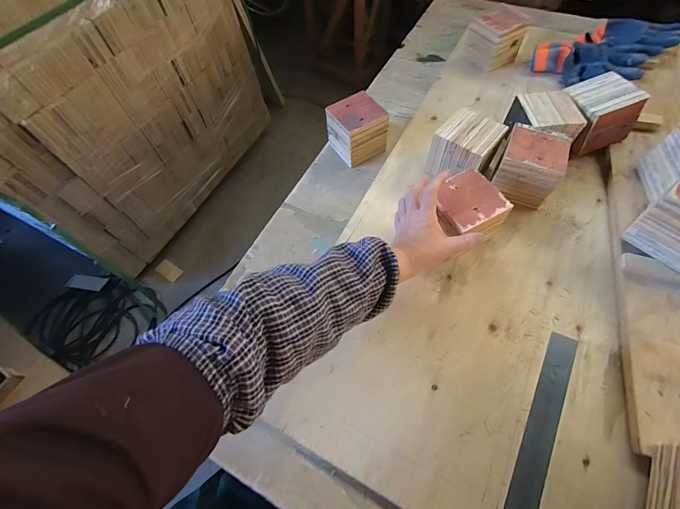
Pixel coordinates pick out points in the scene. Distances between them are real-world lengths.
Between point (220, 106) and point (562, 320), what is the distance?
1.311 meters

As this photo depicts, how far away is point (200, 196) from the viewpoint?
4.389ft

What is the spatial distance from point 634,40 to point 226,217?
1.401m

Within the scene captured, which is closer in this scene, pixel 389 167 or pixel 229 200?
pixel 389 167

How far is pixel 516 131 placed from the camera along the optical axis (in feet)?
1.792

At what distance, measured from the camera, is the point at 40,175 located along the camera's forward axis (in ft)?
2.564

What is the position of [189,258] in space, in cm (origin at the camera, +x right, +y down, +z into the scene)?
(-60.8, 1.7, 128.7)

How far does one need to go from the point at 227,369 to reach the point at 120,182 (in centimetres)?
96.3

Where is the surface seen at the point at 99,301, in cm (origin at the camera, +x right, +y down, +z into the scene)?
(-90.1, 17.7, 119.8)

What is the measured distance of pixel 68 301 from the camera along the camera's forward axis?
117.2cm

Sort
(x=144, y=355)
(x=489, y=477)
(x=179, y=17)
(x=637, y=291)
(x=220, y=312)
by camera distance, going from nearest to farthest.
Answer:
(x=144, y=355)
(x=220, y=312)
(x=489, y=477)
(x=637, y=291)
(x=179, y=17)

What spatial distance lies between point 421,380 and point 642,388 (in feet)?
0.902

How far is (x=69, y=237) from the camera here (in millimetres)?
911

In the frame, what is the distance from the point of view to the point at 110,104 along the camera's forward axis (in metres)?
0.867

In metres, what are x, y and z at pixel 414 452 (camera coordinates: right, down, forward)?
(0.096, 0.254, 0.409)

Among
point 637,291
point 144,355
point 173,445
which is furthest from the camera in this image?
point 637,291

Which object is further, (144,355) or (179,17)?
(179,17)

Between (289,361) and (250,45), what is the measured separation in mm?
1525

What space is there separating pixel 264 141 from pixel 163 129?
701mm

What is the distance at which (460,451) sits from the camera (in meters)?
0.405

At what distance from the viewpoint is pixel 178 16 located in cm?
100.6

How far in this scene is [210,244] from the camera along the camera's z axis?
1.348 m

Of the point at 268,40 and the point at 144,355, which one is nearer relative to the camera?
the point at 144,355
